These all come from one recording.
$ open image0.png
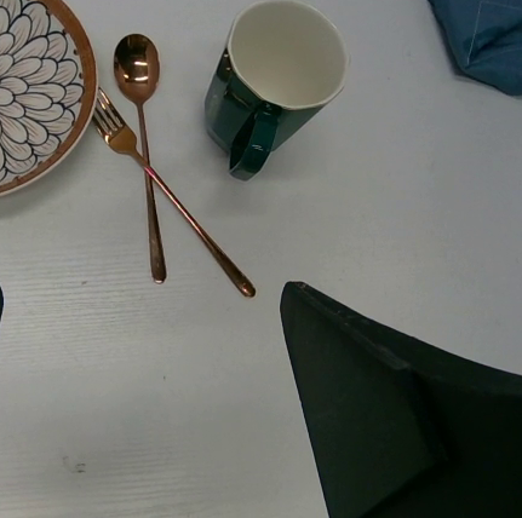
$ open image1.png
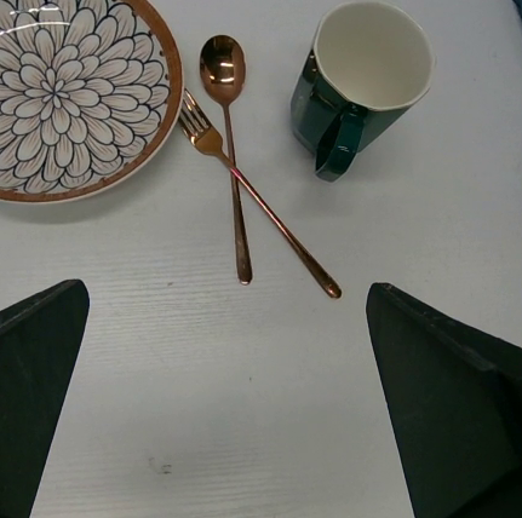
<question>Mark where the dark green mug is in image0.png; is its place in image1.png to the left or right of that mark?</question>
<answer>Right.</answer>
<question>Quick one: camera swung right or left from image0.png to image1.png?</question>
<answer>Left.</answer>
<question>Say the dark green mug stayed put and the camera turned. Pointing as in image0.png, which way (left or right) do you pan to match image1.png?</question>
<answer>Left.</answer>
